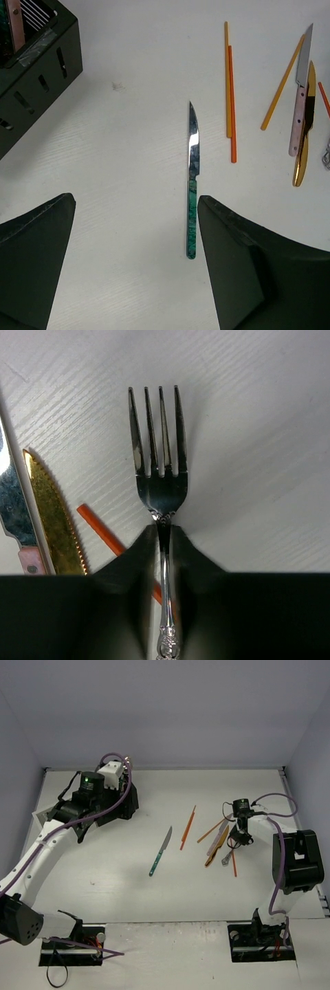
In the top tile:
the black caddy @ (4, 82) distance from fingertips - 0.179m.
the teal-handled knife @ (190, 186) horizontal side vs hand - Right.
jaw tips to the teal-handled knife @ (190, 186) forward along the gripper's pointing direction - 0.150m.
